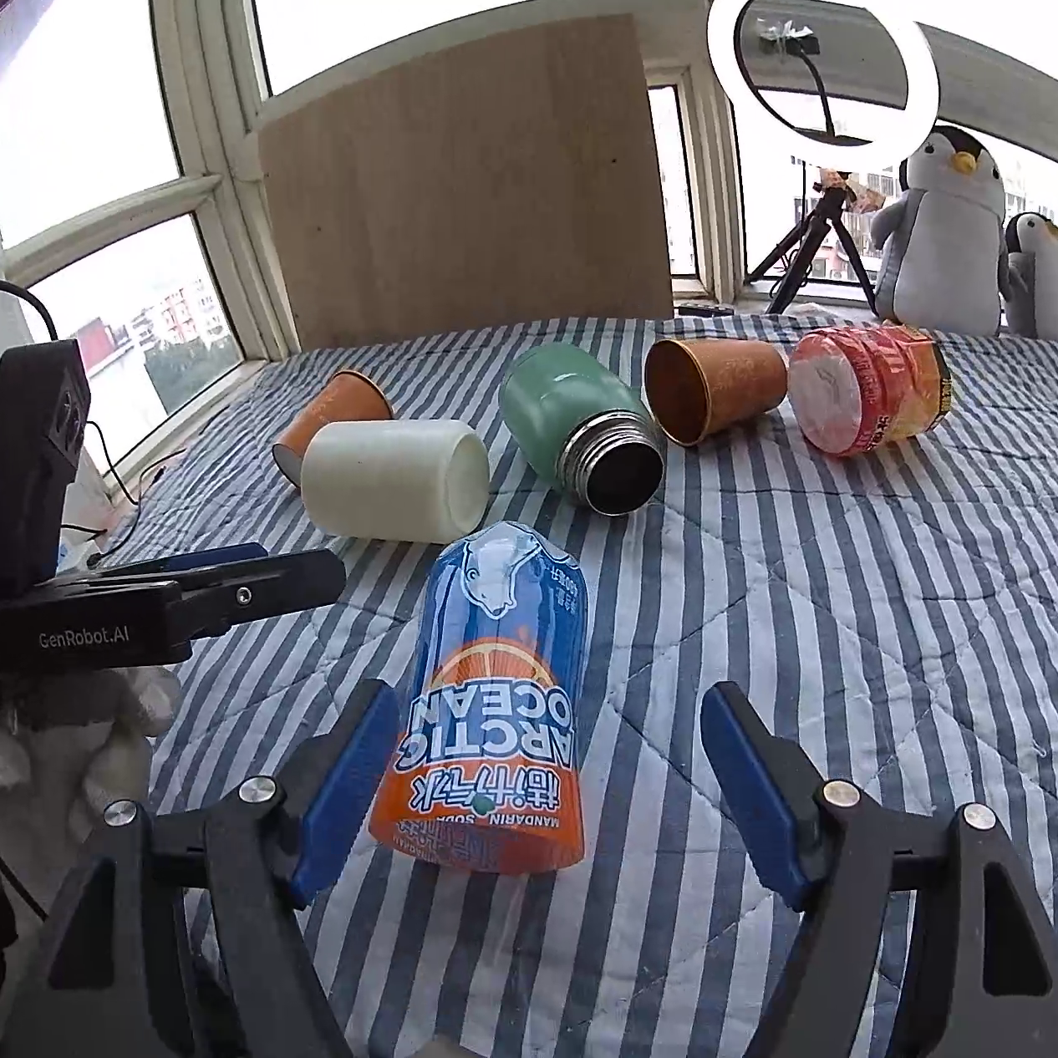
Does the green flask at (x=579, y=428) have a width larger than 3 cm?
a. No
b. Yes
b
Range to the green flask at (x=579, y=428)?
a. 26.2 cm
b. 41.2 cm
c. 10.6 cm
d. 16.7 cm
a
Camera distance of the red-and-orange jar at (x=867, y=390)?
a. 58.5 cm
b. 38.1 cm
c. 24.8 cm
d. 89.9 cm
c
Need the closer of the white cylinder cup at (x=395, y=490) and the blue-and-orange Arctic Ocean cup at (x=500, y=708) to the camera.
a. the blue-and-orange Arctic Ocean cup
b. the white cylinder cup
a
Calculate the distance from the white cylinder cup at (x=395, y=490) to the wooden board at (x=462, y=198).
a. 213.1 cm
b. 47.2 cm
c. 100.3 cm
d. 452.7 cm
b
